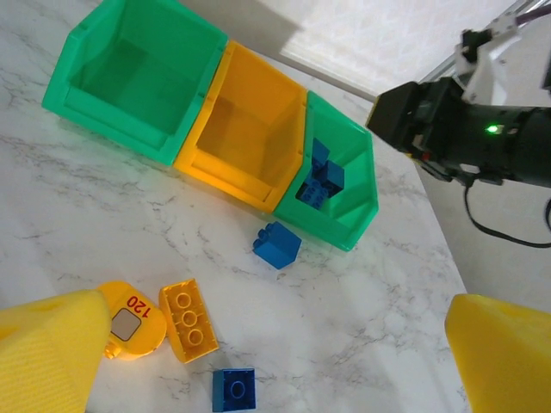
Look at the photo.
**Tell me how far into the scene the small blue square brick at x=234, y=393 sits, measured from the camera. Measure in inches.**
11.0

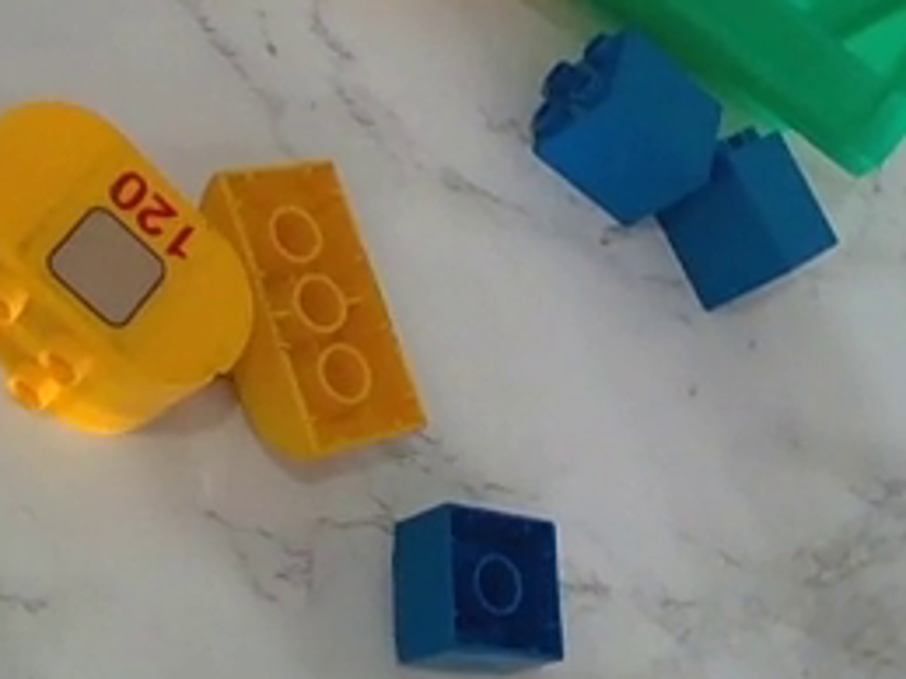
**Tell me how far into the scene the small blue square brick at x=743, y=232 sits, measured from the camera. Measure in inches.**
15.3

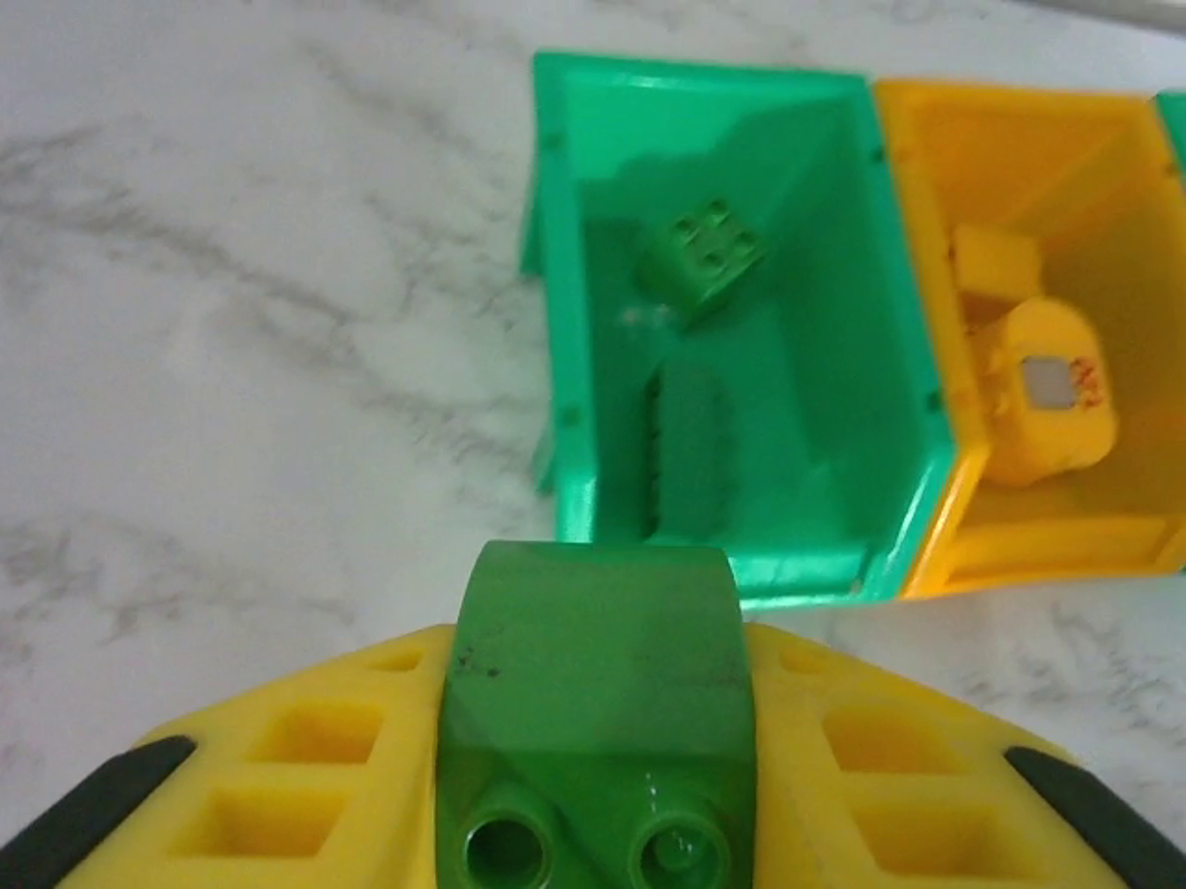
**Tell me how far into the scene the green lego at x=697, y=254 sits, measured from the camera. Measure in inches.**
10.4

